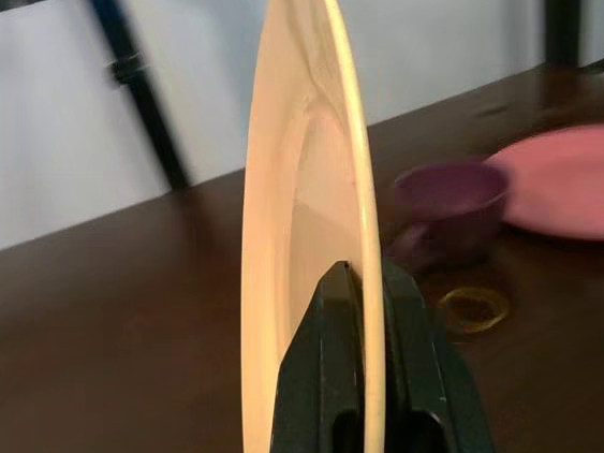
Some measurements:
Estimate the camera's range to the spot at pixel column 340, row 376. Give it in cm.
~7 centimeters.
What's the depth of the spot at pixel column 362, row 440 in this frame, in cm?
~7 centimeters.
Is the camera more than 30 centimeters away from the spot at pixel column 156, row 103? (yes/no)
Yes.
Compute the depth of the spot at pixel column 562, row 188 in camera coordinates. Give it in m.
~0.39 meters.
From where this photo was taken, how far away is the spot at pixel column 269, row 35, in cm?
~16 centimeters.
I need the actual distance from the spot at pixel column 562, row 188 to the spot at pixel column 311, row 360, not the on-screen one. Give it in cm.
~40 centimeters.
